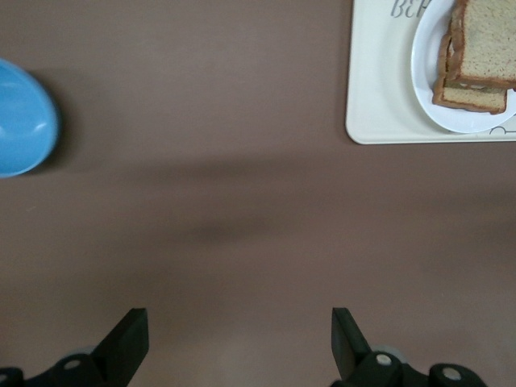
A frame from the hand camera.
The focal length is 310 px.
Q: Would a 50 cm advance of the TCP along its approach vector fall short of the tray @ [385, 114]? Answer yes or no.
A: no
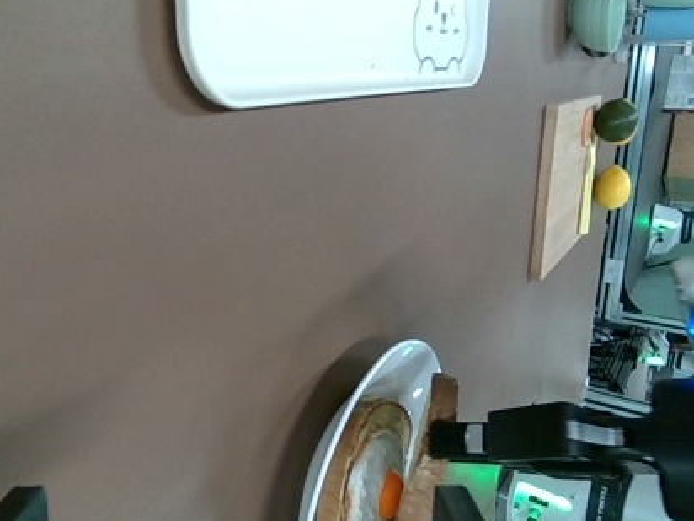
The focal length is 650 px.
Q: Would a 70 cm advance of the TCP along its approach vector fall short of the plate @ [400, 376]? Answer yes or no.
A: no
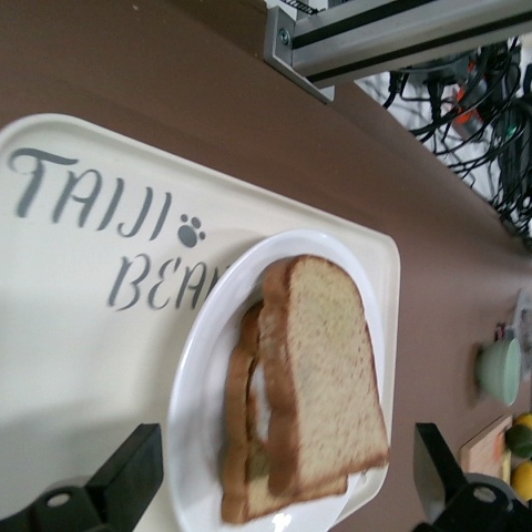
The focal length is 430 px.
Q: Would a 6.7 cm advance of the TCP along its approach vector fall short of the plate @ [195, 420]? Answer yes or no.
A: yes
